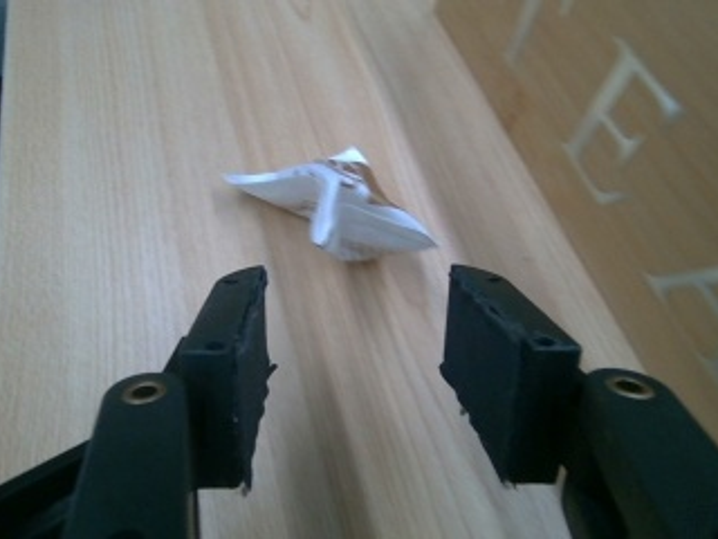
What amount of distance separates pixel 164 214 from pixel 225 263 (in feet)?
0.094

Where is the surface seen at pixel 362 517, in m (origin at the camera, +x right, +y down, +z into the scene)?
(0.001, 0.059, 0.115)

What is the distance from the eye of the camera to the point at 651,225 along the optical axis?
12.8 cm

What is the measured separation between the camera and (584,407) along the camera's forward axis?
7.0 centimetres

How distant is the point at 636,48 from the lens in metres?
0.122

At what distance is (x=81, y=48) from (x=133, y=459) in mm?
201

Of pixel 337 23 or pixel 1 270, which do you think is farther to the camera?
pixel 337 23

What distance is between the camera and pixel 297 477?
11.9 centimetres

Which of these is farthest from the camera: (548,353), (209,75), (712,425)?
(209,75)

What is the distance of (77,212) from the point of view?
0.498 feet

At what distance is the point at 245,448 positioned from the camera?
0.072m

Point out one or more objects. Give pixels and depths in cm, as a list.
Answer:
- crumpled tea packet (337, 203): 11.9 cm

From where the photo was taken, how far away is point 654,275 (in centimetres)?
13.0

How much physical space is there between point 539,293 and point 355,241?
6.0cm

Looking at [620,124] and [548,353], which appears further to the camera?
[620,124]

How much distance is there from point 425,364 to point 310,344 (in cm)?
3.2

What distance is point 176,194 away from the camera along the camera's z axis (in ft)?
0.519

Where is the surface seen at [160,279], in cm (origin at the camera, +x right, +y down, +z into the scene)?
(-6.0, 0.3, 14.2)
